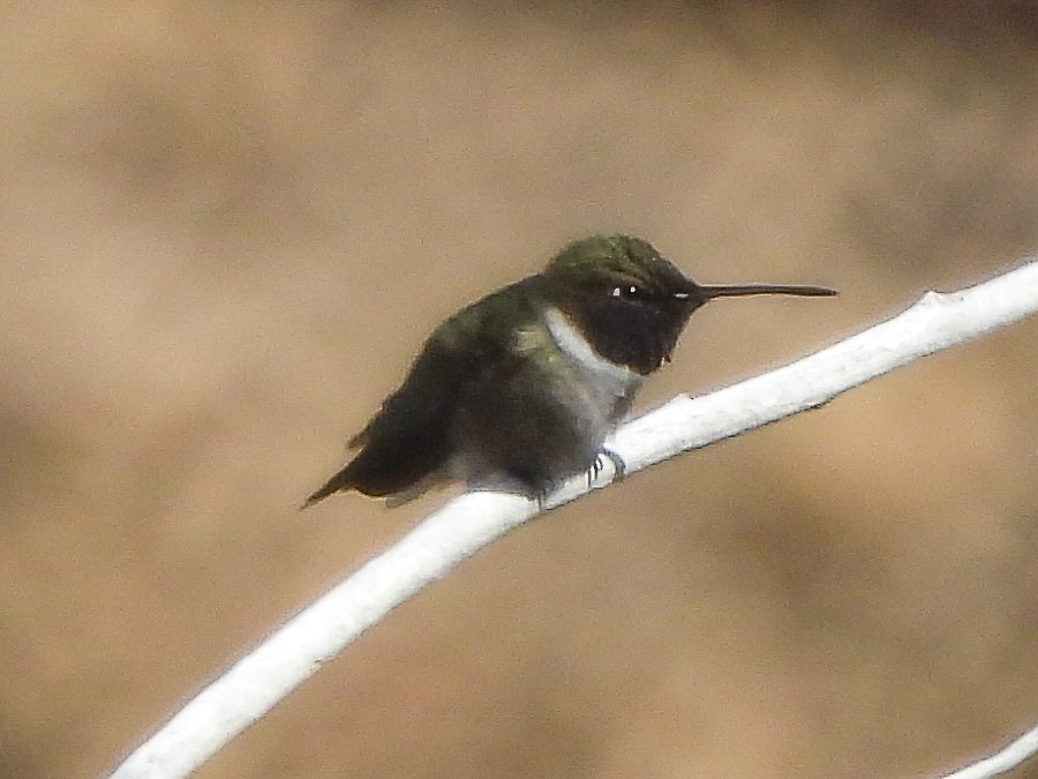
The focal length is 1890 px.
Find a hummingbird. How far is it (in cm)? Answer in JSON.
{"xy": [534, 374], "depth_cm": 24.6}
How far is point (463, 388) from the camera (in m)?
0.248
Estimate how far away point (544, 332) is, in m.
0.247
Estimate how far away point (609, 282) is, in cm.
24.6
